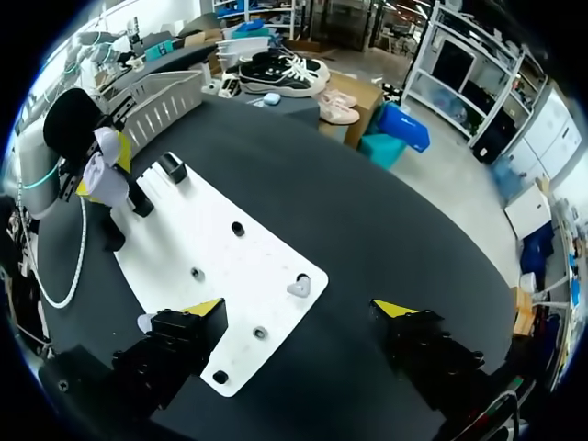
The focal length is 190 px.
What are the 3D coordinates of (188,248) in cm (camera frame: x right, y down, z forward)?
(-11.4, 1.9, 17.9)

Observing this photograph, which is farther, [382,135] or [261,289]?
[382,135]

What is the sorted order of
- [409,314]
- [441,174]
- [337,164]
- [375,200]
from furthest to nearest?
[441,174] > [337,164] > [375,200] > [409,314]

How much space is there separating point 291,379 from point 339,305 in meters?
0.087

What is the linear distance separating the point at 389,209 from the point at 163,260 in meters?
0.269

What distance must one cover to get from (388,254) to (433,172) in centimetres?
167.5

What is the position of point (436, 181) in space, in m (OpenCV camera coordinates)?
(1.182, -0.420, 1.307)

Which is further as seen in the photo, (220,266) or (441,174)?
(441,174)

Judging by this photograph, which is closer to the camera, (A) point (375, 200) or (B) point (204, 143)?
(A) point (375, 200)

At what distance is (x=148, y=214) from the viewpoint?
189mm

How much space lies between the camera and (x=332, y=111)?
2.060 ft

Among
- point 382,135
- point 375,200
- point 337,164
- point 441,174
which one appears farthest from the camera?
point 441,174

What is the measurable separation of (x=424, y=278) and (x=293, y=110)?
0.556 meters

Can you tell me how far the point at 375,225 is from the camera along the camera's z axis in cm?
21.1

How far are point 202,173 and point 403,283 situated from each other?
283mm

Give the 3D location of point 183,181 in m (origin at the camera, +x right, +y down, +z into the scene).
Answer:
(-0.149, -0.064, 0.215)

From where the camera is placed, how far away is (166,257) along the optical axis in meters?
0.173

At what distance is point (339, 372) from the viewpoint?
144 millimetres

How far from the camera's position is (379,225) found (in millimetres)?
212

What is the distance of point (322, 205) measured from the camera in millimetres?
219

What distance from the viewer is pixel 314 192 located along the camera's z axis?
226 mm

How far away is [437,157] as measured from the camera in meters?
1.458

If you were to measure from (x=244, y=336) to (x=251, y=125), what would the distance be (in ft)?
0.980
